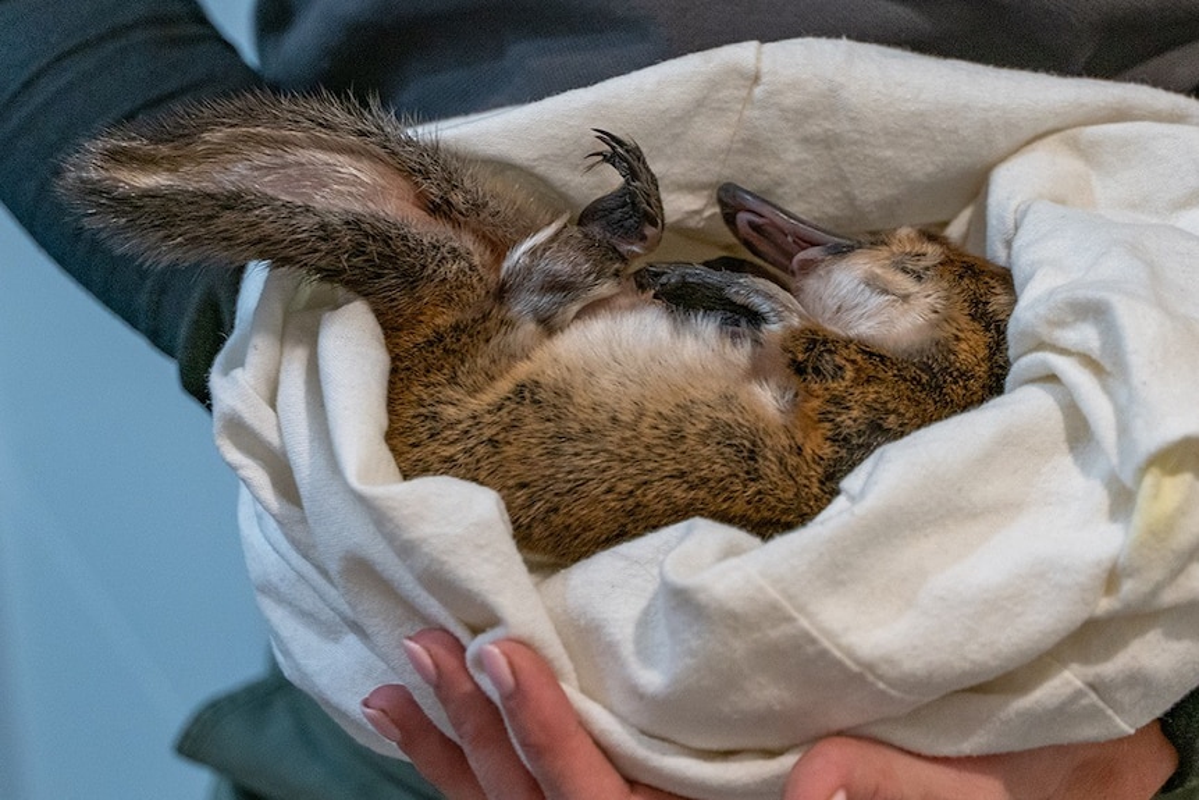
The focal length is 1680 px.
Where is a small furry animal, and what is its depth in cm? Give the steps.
Position in the image: (569, 316)
Opposite edges: (68, 170), (993, 393)
Size in pixels = √((993 − 68)² + (393 − 170)²) = 952 px
Real size ≈ 34.0 cm
Depth = focal length × real size / size in pixels = 1680 × 34.0 / 952 = 60.0 cm
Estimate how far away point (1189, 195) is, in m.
0.63
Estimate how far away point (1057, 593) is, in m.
0.51
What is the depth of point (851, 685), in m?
0.51
